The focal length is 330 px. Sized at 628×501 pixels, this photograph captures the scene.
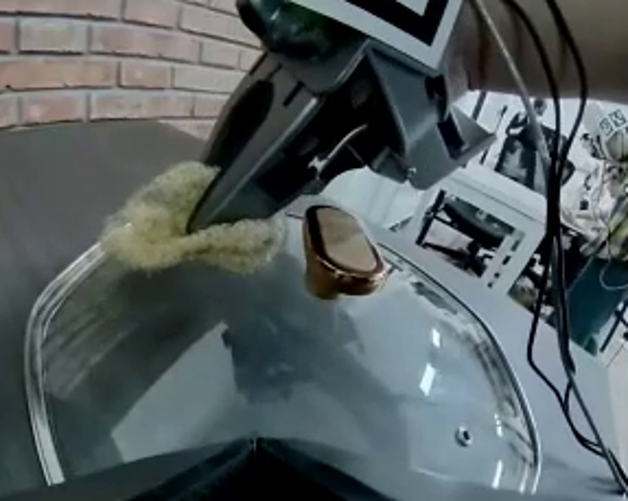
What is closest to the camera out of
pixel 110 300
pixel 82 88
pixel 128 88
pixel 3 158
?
pixel 110 300

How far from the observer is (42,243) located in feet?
0.633

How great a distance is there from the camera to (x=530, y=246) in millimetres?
1011

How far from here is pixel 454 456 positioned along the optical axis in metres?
0.150

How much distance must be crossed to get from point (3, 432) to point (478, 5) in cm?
28.2

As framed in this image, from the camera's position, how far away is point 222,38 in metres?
0.654

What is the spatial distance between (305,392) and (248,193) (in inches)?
4.16

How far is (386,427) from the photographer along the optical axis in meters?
0.157

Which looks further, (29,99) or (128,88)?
(128,88)

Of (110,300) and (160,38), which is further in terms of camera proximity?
(160,38)

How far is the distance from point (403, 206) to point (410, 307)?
80.55 inches

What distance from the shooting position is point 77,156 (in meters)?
0.348

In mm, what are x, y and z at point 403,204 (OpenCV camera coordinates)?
(593, -304, 2197)

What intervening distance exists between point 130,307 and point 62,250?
8.4cm

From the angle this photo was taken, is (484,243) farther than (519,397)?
Yes

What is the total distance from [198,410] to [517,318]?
1.004 feet

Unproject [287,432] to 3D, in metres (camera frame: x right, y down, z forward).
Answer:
(-0.010, 0.083, 0.139)

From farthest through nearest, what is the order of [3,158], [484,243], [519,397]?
[484,243], [3,158], [519,397]

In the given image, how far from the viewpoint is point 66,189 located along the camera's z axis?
0.890 ft

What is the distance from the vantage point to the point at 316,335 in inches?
7.79

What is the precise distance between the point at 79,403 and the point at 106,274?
0.097 metres

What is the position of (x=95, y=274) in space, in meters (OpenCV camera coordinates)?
(-0.140, 0.014, 0.183)

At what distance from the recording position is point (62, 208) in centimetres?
23.9
